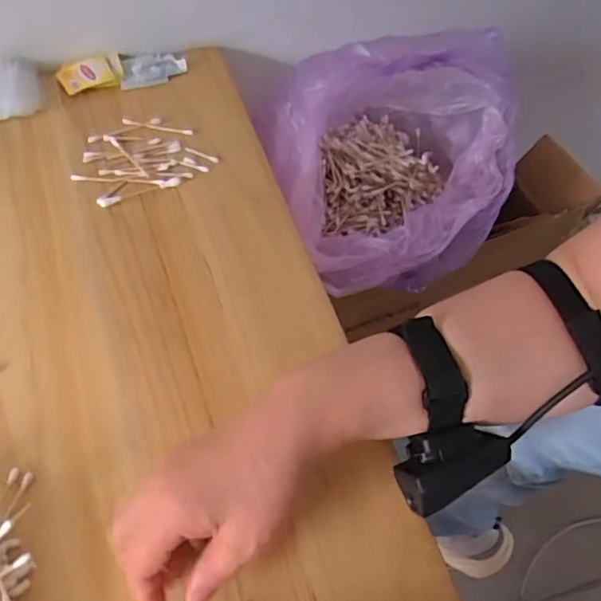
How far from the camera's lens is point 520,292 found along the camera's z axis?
391 mm

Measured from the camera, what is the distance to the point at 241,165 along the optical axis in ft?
1.923

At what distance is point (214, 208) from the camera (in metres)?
0.559

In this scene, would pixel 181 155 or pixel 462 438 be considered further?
pixel 181 155

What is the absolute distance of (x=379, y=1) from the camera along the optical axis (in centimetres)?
69.1

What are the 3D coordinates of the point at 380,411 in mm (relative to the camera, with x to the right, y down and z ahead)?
(47, 65, 351)

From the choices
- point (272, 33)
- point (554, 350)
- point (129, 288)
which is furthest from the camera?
point (272, 33)

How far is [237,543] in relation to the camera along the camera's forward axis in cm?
32.2

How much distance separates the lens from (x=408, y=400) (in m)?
0.355

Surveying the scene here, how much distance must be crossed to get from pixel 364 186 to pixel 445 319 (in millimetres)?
355

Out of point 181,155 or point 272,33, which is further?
point 272,33

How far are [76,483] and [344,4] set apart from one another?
0.559 metres

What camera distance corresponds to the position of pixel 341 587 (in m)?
0.373

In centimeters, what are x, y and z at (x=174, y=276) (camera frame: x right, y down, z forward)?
(-10.8, -2.0, 51.8)

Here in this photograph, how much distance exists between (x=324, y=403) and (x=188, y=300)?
0.205 metres

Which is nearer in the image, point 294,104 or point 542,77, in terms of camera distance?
point 294,104

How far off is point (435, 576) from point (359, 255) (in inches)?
11.81

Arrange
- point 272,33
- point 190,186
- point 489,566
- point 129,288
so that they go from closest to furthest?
point 129,288 → point 190,186 → point 272,33 → point 489,566

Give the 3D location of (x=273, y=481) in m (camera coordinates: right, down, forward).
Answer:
(-0.015, 0.097, 0.323)

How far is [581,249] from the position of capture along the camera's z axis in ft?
2.648

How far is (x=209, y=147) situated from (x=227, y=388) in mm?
259

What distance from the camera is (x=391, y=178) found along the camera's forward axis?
70.4 cm

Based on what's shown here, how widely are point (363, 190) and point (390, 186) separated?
1.34 inches
